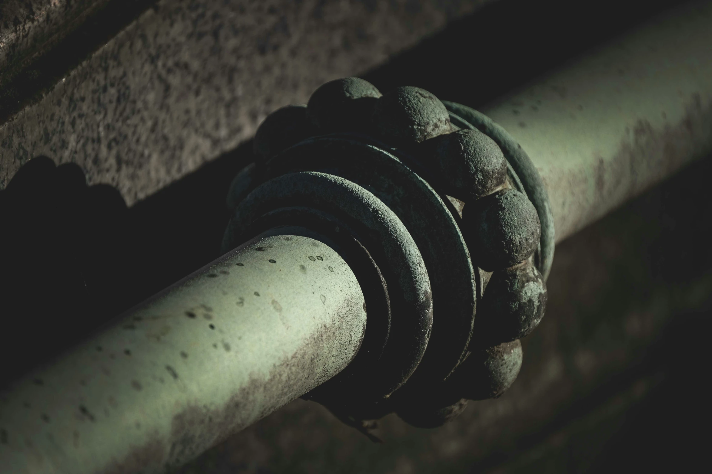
the corroded metal fitting z distance from camera: 354 mm
pixel x=180, y=98 compared to the rounded metal bead seen at x=468, y=163, nearer: the rounded metal bead seen at x=468, y=163
range offset pixel x=417, y=255 behind pixel x=121, y=403: 61 mm
d(the cluster of metal beads seen at x=470, y=205, pixel x=417, y=255): 27 mm
the cluster of metal beads depth from viewpoint: 367 mm
